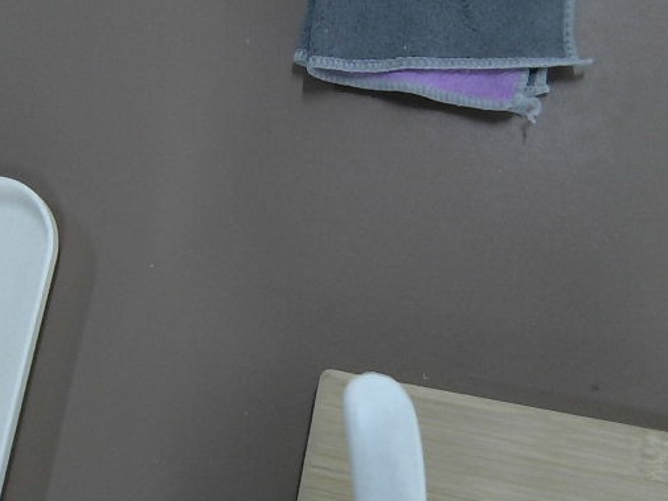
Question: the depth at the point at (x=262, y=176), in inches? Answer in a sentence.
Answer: It's about 12.0 inches away.

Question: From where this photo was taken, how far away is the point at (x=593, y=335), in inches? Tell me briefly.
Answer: About 10.9 inches from the camera.

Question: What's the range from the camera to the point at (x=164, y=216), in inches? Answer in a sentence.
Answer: That's 12.1 inches.

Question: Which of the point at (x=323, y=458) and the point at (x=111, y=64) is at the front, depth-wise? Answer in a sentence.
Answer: The point at (x=323, y=458) is the nearer one.

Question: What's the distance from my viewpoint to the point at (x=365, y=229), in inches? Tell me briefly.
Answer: 11.6 inches from the camera.

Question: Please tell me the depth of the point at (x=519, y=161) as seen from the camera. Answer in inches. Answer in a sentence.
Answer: The depth is 11.5 inches.

